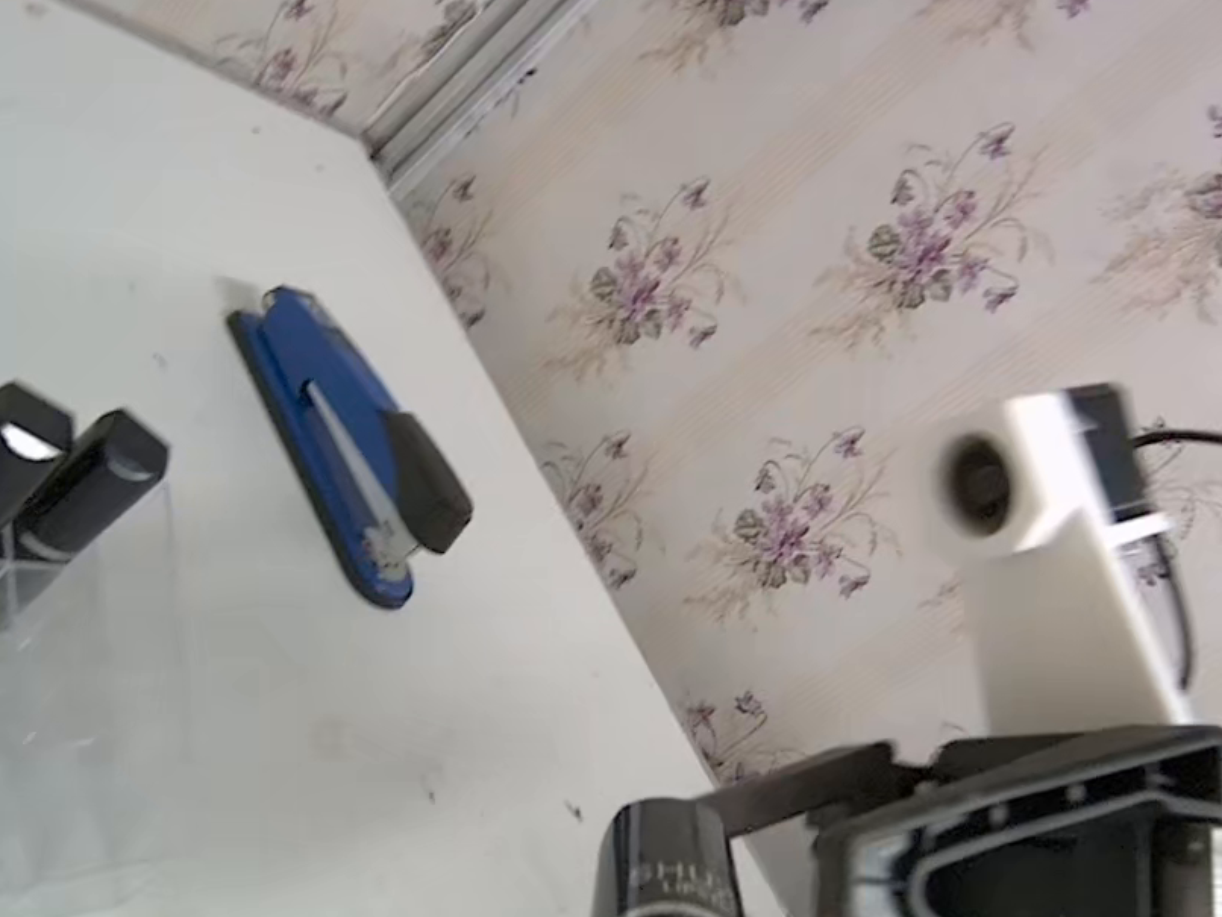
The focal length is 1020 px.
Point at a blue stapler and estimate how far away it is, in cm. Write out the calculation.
Position in the image: (387, 500)
Endpoints: (259, 307), (415, 548)
Span in pixels = √((415 − 259)² + (548 − 307)²) = 287 px
True span ≈ 13.9 cm
Depth = focal length × true span ÷ span in pixels = 1020 × 13.9 ÷ 287 = 49.4 cm
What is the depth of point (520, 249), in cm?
82.4
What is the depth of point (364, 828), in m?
0.408
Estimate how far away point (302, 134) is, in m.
0.675
